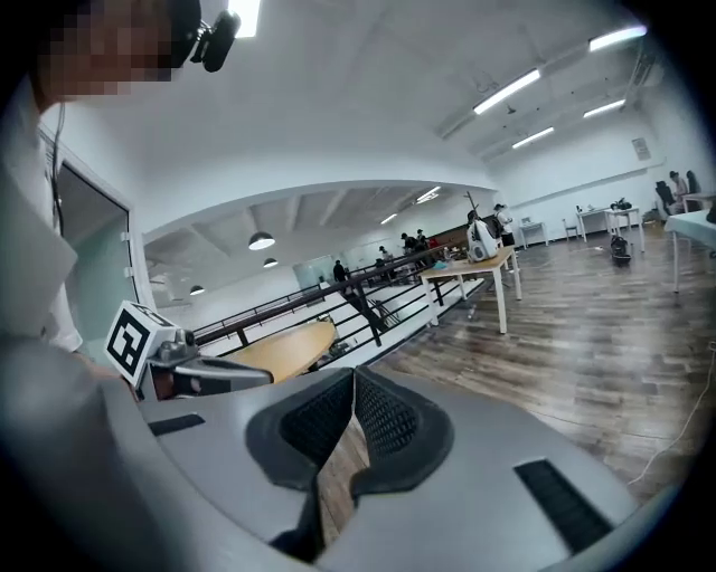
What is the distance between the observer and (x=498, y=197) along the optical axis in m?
4.129

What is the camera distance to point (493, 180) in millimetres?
4060

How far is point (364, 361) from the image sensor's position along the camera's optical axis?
1817 mm

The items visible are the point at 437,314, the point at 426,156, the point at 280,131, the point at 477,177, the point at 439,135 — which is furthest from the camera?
the point at 477,177

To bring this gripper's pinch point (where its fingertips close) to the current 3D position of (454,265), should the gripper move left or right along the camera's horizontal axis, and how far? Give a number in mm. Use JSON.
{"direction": "right", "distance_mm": 1228}

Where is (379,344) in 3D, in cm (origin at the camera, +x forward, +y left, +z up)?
(200.6, -28.7, -77.5)

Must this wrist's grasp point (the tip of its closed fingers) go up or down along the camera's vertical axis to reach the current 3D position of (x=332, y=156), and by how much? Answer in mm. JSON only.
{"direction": "up", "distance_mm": 1664}

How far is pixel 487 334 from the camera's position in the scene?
1509mm

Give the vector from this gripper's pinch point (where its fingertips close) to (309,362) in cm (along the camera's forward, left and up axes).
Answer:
(66.1, 22.3, -34.2)

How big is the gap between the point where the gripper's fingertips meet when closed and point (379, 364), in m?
1.884

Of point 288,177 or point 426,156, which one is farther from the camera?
point 426,156

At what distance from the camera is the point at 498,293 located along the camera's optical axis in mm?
1364

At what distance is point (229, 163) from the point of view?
1.365 meters

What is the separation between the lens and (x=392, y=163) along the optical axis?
90.04 inches

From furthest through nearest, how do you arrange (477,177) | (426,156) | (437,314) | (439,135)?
(477,177) > (439,135) > (426,156) > (437,314)

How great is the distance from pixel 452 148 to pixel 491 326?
4251mm

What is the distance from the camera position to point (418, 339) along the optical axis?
2003mm

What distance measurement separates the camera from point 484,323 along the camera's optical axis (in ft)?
5.617

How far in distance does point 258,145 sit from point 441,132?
390.0 centimetres

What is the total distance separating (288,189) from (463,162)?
4.360 meters

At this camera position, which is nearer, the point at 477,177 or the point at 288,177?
the point at 288,177

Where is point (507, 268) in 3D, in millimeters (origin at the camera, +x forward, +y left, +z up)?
(3157, -3488, 307)

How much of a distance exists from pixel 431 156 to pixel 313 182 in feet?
8.469

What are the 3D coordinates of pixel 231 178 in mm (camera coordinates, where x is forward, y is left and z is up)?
(1379, 1323, 1098)

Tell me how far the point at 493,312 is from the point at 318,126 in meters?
3.430

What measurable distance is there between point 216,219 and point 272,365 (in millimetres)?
4757

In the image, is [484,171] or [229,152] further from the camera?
[484,171]
